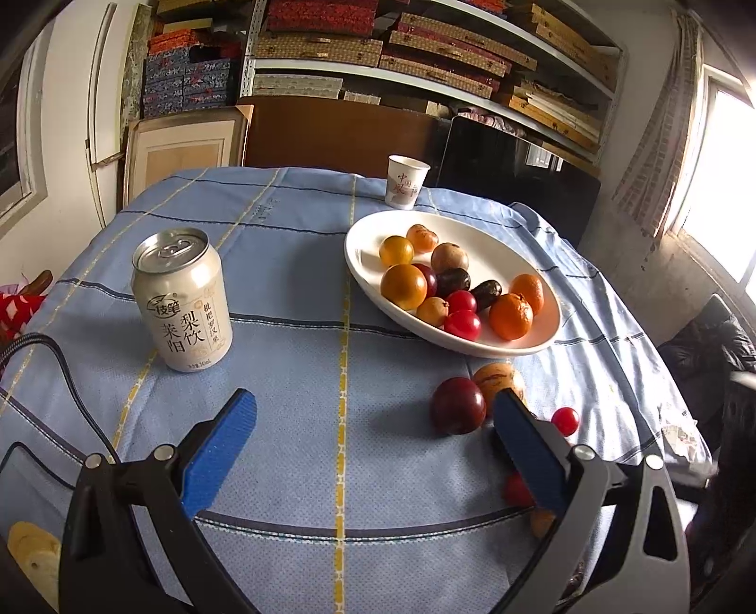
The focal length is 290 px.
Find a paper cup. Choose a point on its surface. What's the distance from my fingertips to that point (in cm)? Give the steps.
Where the fingertips would meet: pixel (373, 387), depth ≈ 13.1 cm
Paper cup: pixel (407, 182), depth ≈ 44.8 cm
Forward = object depth - fingertip depth = 44.8 - 13.1 = 31.7 cm
Right of the fingertips ≈ 5.5 cm
Down from the fingertips ≈ -24.9 cm
Distance = √(forward² + right² + down²) = √(31.7² + 5.5² + (-24.9)²) = 40.7 cm
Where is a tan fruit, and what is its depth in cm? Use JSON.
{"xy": [496, 378], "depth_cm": 19.7}
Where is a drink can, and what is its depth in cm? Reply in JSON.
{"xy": [182, 300], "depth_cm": 14.1}
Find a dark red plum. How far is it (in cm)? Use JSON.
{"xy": [457, 405], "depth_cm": 17.3}
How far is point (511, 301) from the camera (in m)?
0.251
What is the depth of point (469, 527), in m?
0.139
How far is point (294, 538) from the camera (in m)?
0.120
